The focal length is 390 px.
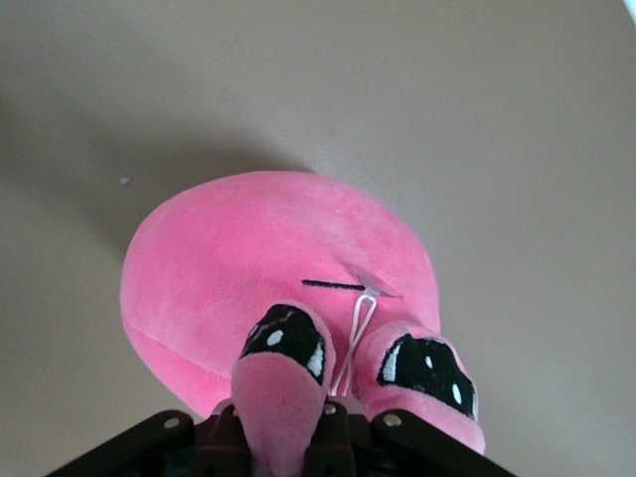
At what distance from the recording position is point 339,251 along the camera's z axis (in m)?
0.222

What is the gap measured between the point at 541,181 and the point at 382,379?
12.22 inches

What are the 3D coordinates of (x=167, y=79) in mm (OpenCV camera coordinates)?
(-118, -124, 295)

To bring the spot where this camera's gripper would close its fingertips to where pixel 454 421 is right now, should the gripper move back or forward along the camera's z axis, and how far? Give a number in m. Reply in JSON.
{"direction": "back", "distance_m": 0.036}

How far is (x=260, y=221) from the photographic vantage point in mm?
230

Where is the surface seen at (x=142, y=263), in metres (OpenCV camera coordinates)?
(-0.110, 0.015, 0.237)

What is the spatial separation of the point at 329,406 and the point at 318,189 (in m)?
0.172

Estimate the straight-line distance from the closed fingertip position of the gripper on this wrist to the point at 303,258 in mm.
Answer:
72

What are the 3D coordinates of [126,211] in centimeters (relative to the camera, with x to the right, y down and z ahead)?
(-15.8, -2.4, 31.1)

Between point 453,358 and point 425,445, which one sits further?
point 453,358

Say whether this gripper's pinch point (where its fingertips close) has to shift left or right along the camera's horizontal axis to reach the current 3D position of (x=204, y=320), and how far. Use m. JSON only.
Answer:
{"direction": "left", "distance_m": 0.050}

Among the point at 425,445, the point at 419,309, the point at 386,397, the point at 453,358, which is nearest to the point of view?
the point at 425,445

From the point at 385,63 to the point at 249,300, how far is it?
0.232 meters

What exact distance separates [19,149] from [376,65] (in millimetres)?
287

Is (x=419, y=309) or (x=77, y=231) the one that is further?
(x=77, y=231)

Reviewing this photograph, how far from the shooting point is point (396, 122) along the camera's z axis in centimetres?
33.1

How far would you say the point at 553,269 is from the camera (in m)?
0.390

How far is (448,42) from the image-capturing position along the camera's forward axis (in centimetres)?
32.3

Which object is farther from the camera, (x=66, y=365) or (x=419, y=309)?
(x=66, y=365)

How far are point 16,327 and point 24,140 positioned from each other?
0.154 meters

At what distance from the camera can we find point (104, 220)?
0.310 metres

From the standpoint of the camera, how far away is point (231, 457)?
0.290 feet

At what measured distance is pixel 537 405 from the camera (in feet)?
1.400

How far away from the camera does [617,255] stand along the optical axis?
1.310 feet

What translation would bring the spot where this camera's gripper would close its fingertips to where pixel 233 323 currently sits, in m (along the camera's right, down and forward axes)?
(-0.034, -0.017, 0.034)

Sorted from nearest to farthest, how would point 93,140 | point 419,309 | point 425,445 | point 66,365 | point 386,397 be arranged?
point 425,445 → point 386,397 → point 419,309 → point 93,140 → point 66,365

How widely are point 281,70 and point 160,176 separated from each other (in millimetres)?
130
